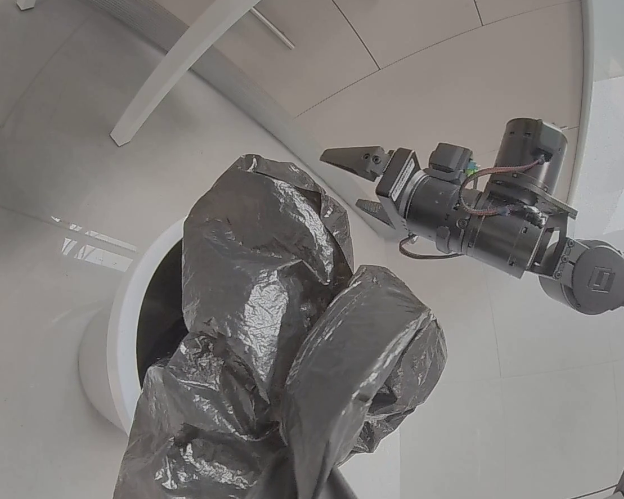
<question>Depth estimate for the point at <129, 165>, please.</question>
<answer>16.3 inches</answer>
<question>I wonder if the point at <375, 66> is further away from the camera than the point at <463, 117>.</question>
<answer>No</answer>
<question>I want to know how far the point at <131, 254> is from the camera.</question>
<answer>14.9 inches</answer>
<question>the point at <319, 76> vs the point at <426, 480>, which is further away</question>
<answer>The point at <426, 480></answer>
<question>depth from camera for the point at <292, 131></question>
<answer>30.2 inches</answer>
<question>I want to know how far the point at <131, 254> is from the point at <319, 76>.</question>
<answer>19.6 inches</answer>
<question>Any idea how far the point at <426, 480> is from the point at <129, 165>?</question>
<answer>48.7 inches</answer>
